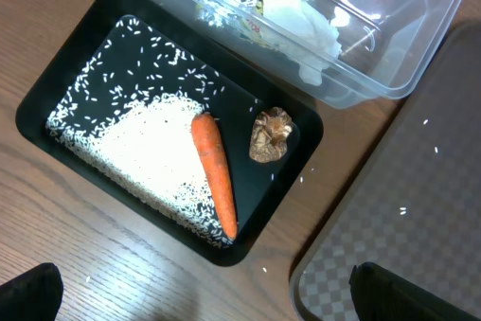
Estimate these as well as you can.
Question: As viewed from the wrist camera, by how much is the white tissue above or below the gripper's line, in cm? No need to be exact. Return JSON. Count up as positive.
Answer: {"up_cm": 8}

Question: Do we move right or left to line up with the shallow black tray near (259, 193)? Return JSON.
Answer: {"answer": "right"}

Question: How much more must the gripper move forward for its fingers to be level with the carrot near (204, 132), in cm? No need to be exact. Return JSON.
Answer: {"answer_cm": 24}

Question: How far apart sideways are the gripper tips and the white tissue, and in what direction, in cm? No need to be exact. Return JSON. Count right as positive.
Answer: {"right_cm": 9}

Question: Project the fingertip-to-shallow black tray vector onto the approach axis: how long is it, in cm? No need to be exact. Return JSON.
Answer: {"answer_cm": 23}

